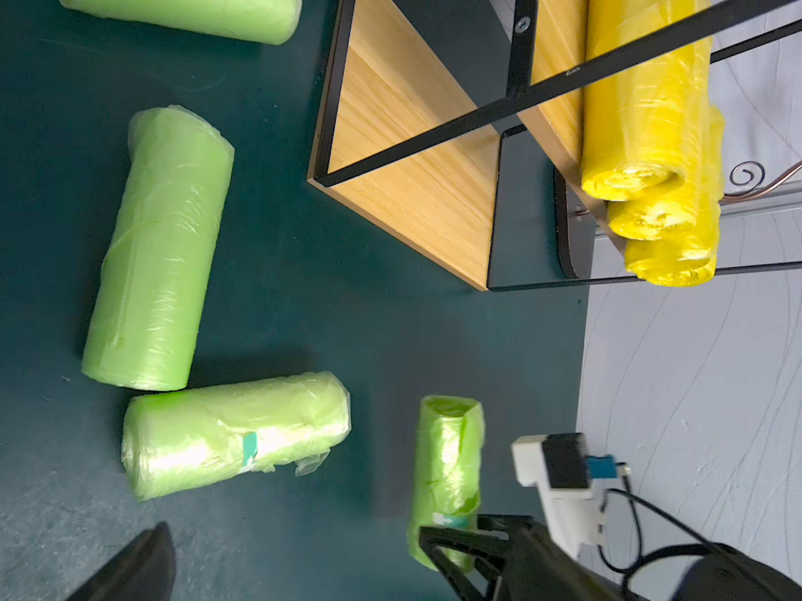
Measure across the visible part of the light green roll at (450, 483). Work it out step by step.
True size ≈ 5.2 cm
Opposite edges: (413, 480), (479, 486)
Size in the image = √((479 - 413)² + (486 - 480)²) = 66 px
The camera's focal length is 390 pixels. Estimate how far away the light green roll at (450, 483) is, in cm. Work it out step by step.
Distance from the camera = focal length · true size / size in the image = 390 · 5.2 / 66 = 30.7 cm
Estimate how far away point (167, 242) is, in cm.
20.3
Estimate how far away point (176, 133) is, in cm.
20.5
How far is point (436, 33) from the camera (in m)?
0.429
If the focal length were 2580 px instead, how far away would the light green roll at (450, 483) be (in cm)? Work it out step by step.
Distance from the camera = focal length · true size / size in the image = 2580 · 5.2 / 66 = 203.3 cm
